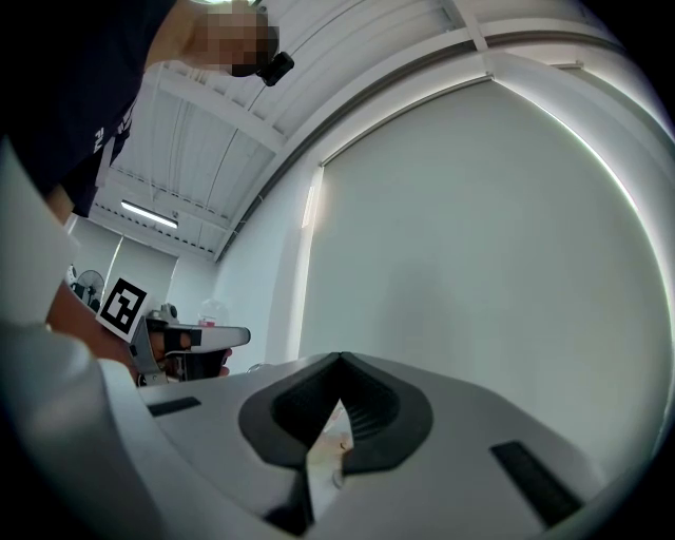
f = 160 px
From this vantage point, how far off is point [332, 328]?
approx. 662 mm
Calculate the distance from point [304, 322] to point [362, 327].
approx. 349 mm
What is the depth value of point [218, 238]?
approx. 3178 mm
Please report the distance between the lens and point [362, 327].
approx. 578 mm
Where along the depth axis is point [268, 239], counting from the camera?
approx. 1130 mm
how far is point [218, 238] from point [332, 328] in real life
approx. 3920 mm
